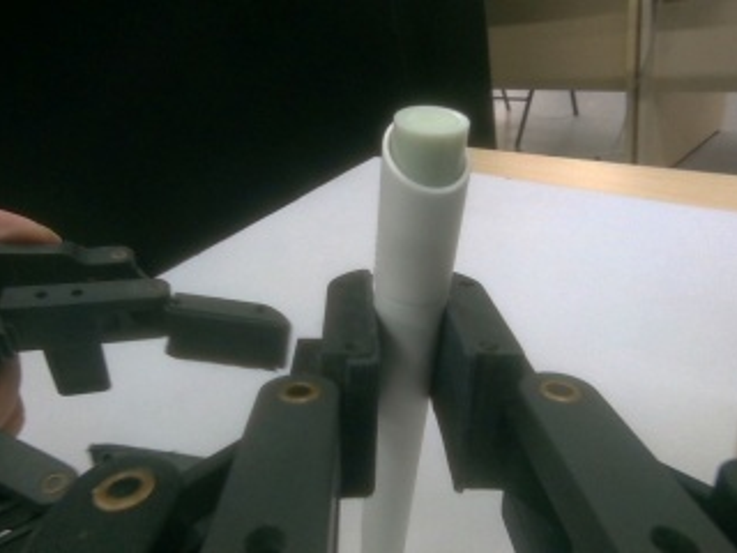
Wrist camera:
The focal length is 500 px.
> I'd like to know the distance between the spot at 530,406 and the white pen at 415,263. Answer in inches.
1.1 inches.
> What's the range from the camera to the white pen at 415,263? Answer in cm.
7.9 centimetres.
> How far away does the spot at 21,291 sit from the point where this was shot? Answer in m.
0.151 metres.
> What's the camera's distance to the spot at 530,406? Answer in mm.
67 millimetres.
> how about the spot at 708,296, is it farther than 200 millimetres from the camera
Yep.
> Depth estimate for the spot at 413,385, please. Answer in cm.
9.1 centimetres.
